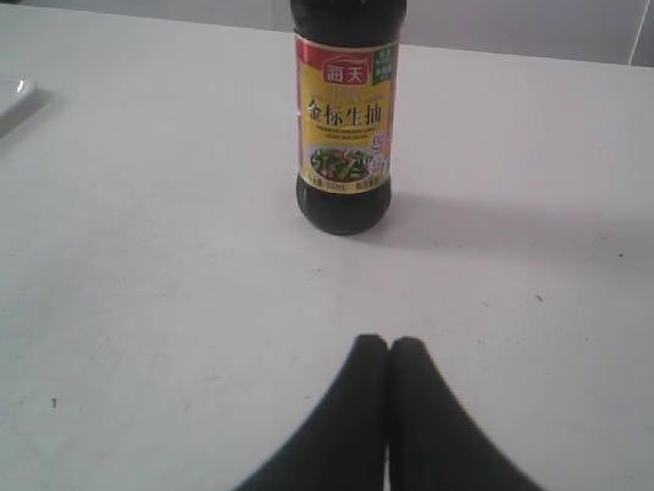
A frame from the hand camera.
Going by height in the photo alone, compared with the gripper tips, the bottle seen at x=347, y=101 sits higher.
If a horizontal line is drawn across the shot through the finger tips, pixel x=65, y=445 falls below it.
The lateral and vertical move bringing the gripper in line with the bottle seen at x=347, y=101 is 0.8 inches left and 0.7 inches up.
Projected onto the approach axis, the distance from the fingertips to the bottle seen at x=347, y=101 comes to 9.5 inches.
